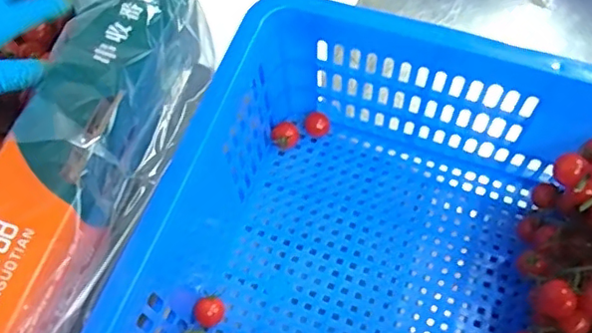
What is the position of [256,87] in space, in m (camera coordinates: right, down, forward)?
(-0.034, -0.069, 0.502)

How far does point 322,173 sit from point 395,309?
147mm

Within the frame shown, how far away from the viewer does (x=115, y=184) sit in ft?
1.33

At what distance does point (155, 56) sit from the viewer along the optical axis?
0.40 meters

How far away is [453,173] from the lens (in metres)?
0.57

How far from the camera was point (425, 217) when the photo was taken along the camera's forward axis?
55.8cm

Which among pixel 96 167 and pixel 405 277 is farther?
pixel 405 277

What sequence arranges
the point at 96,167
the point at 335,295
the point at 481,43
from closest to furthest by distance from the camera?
the point at 96,167
the point at 481,43
the point at 335,295

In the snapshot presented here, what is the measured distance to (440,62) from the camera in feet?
1.55

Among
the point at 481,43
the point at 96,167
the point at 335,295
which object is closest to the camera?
the point at 96,167

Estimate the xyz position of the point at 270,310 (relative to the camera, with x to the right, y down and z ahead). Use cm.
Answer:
(-2.3, 13.0, 51.6)

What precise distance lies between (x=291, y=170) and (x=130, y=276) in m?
0.23

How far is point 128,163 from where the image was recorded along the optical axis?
40.3 cm

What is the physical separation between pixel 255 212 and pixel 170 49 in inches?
7.40

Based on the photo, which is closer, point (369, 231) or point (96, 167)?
point (96, 167)

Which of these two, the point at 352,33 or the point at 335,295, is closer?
the point at 352,33

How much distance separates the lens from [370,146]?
58.9 cm

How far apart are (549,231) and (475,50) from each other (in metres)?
0.17

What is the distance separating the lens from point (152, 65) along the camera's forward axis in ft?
1.32

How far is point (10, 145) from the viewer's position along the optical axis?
0.36 m

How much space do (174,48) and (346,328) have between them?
0.921ft

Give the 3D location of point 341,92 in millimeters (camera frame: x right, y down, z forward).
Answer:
(43, -70, 549)

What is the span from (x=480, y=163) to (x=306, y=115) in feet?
0.58
